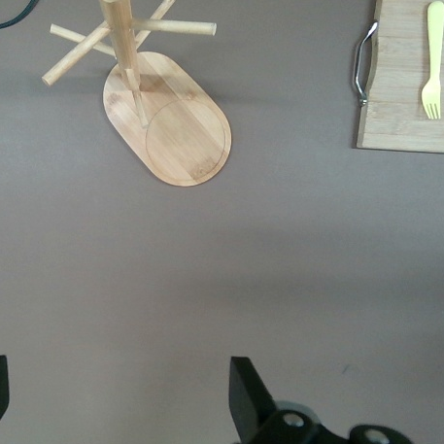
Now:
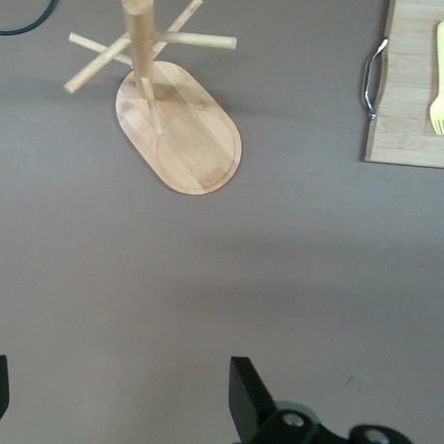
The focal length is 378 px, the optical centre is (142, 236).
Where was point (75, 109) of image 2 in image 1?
[62, 103]
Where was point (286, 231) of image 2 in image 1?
[278, 221]
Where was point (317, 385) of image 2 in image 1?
[313, 374]
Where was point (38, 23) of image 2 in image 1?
[22, 16]
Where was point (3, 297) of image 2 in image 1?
out of view
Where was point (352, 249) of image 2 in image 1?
[346, 237]
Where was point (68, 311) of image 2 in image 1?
[62, 306]
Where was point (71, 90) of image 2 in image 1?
[49, 82]
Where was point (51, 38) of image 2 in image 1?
[36, 31]
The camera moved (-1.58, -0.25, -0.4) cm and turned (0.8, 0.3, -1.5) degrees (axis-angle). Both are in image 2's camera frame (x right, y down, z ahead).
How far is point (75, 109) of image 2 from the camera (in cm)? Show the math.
Match in image 1: (62, 103)
Lens distortion: small
Corrected for the turn = (62, 103) rotated by (-0.8, -0.3, 1.5) degrees = (64, 107)
Shift in x = 64 − 75 = -11 px
Pixels from centre = 64 − 142 = -78 px
Depth = (focal length × move right − pixels from centre × move ahead) / shift = (378 × (-1.58) − (-78) × (-0.4)) / (-11) = (-597.24 − 31.2) / (-11) = -628.44 / (-11) = 57.1 cm
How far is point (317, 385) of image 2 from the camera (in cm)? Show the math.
Match in image 1: (313, 374)
Lens distortion: small
Corrected for the turn = (313, 374) rotated by (-0.8, -0.3, 1.5) degrees = (308, 384)
Shift in x = 308 − 317 = -9 px, too small to triangulate
Depth by eye ≈ 62.7 cm
